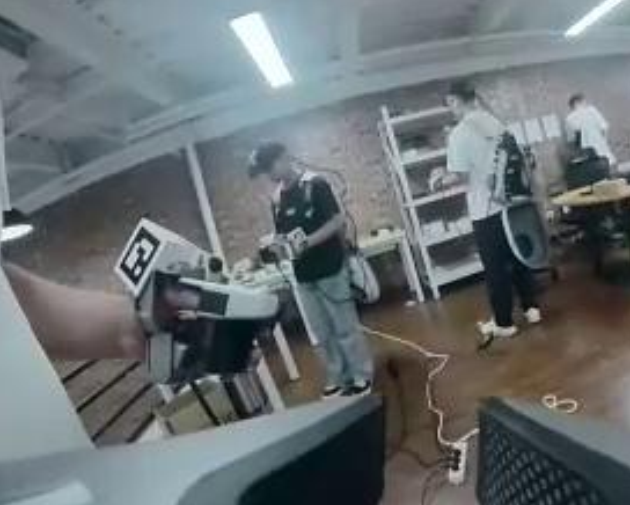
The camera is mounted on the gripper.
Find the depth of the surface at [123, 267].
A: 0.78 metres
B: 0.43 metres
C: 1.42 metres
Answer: B
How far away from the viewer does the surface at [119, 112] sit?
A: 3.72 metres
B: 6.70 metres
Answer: A
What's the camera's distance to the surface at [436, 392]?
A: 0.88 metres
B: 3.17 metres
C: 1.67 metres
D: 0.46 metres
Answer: C
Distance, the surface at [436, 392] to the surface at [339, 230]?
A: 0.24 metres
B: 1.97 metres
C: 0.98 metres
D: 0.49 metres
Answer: C
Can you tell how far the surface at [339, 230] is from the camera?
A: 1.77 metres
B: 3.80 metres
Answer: A
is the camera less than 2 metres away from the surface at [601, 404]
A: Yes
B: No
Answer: A
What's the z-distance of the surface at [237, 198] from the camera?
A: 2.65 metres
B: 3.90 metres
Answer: B
